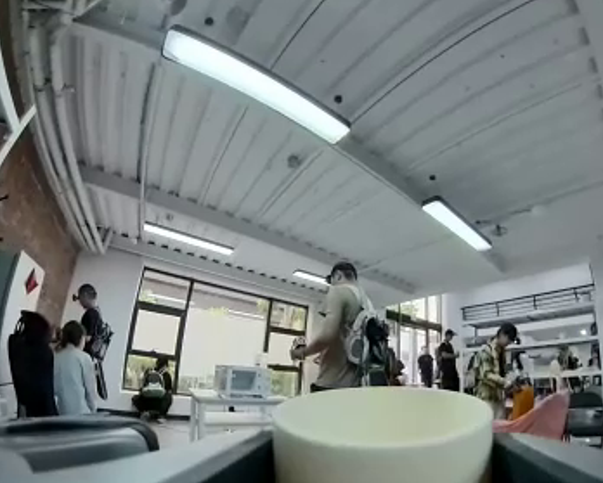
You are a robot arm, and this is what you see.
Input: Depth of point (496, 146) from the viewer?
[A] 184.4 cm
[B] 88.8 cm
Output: [A] 184.4 cm
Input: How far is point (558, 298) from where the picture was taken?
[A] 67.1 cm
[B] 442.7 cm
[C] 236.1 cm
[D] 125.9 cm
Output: [B] 442.7 cm
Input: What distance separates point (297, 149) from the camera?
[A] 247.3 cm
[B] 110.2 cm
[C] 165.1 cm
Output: [A] 247.3 cm
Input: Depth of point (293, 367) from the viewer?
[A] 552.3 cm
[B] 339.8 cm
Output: [A] 552.3 cm
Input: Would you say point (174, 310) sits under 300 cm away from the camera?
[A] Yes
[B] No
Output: [B] No
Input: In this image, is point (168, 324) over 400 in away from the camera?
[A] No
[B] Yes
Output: [A] No
